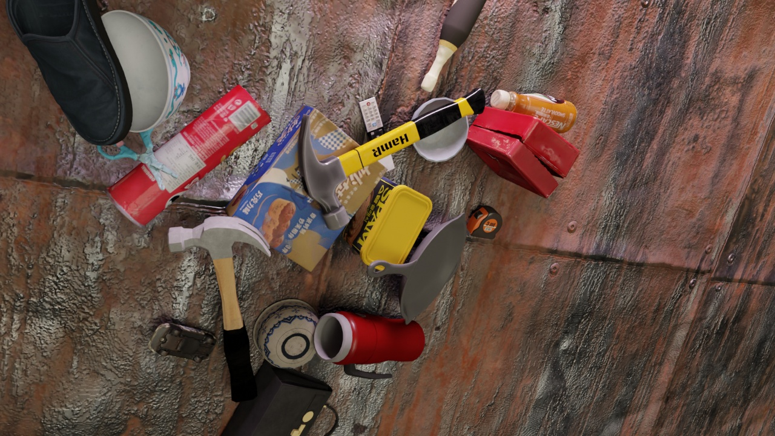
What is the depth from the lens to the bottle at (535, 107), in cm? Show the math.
Opposite edges: (494, 90), (575, 122)
Real span across the view ~ 15.3 cm
Apparent span = sqrt((575 - 494)**2 + (122 - 90)**2) = 87 px
Focal length ~ 560 px
Depth = focal length * real span / apparent span = 560 * 15.3 / 87 = 98.5 cm
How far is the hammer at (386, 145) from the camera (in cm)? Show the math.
Opposite edges: (298, 141), (482, 111)
Real span across the view ~ 28.1 cm
Apparent span = sqrt((482 - 298)**2 + (141 - 111)**2) = 186 px
Depth = focal length * real span / apparent span = 560 * 28.1 / 186 = 84.6 cm
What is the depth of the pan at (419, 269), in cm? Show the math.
Opposite edges: (381, 276), (461, 214)
Real span across the view ~ 16.4 cm
Apparent span = sqrt((461 - 381)**2 + (276 - 214)**2) = 101 px
Depth = focal length * real span / apparent span = 560 * 16.4 / 101 = 90.9 cm
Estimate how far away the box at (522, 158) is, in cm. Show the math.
Opposite edges: (475, 118), (565, 177)
Real span across the view ~ 18.1 cm
Apparent span = sqrt((565 - 475)**2 + (177 - 118)**2) = 108 px
Depth = focal length * real span / apparent span = 560 * 18.1 / 108 = 93.9 cm
